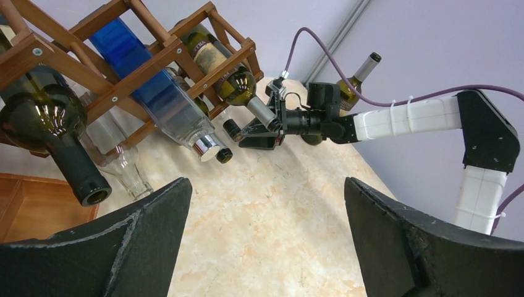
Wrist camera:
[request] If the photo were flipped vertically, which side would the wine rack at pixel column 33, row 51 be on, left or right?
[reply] left
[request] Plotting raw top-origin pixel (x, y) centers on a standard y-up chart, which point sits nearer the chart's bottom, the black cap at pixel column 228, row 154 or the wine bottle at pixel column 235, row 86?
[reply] the wine bottle
